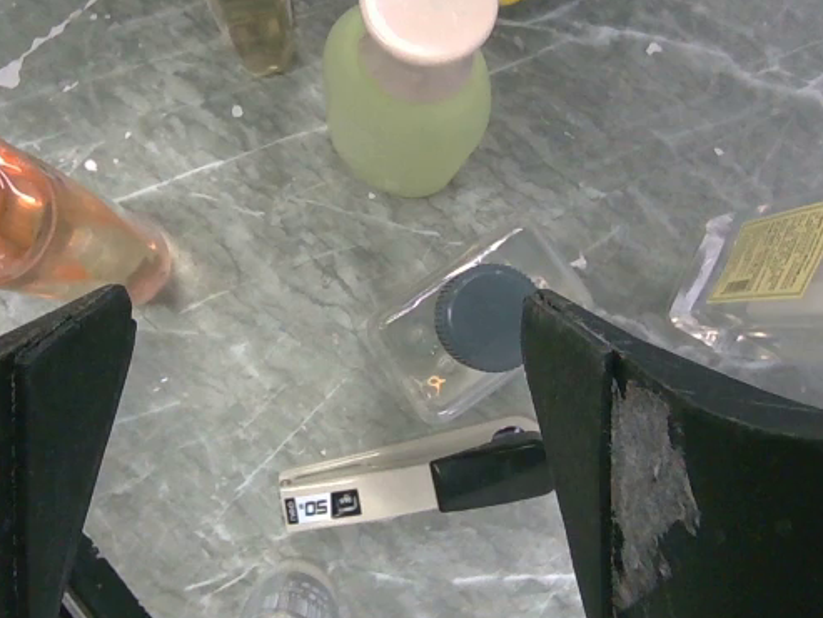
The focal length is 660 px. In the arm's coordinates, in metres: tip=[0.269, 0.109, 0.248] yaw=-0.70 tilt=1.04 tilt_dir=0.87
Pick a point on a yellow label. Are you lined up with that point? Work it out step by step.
Yellow label: at (790, 268)
Where the gripper would land, going straight down: (344, 314)
Error right in the picture ≈ 0.201 m
Error up in the picture ≈ 0.019 m
Picture right, in the arm's axes = (cos(yaw), sin(yaw)) = (cos(-0.70), sin(-0.70)) = (0.765, -0.644)
Picture up, in the arm's axes = (-sin(yaw), cos(yaw)) = (0.644, 0.765)
Move = error right · picture right + error up · picture up = 0.201 · (0.765, -0.644) + 0.019 · (0.644, 0.765) = (0.166, -0.115) m
New position = tip + move = (0.269, 0.109) + (0.166, -0.115) = (0.435, -0.006) m
Length of the move = √(0.166² + (-0.115)²) = 0.202 m
Lined up (within 0.02 m)? 0.202 ≥ 0.02, so no
